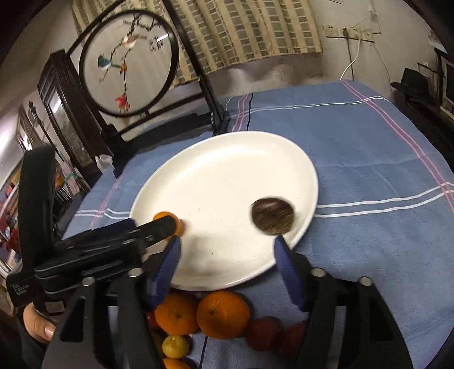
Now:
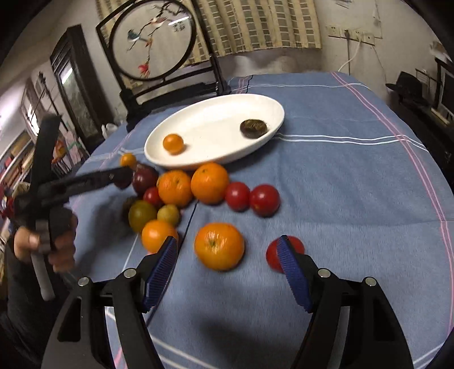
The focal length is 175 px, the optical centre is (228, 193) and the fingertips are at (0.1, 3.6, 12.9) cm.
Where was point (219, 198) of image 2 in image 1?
[237, 335]
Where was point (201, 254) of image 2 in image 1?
out of view
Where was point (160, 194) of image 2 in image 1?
[161, 324]
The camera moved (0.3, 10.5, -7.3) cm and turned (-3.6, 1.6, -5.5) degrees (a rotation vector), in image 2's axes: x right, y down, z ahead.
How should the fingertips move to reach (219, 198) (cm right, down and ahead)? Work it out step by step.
Match in image 1: (237, 335)
Lens distortion: too large to triangulate
Estimated depth ≈ 19.1 cm
Right of the camera = (x - centre x) * depth / focal length = (219 - 228) * 19.1 / 175 = -1.0 cm
Down from the camera = (y - centre y) * depth / focal length = (198 - 193) * 19.1 / 175 = 0.5 cm
Offset = (right, down, depth) - fingertips = (-1.0, 0.5, 19.1) - (0.1, 3.6, 12.9) = (-1.1, -3.1, 6.2) cm
If I closed now, would that point be between the fingertips? no
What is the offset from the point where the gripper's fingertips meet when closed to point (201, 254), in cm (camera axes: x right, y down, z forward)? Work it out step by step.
Match in image 1: out of view, so can't triangulate
Estimated depth ≈ 13.8 cm
Right of the camera ≈ -2.2 cm
Down from the camera ≈ 5.1 cm
Offset = (right, down, depth) - fingertips = (-2.2, 5.1, 13.8) - (0.1, 3.6, 12.9) = (-2.3, 1.5, 0.9) cm
If I closed now, would that point be between the fingertips? maybe
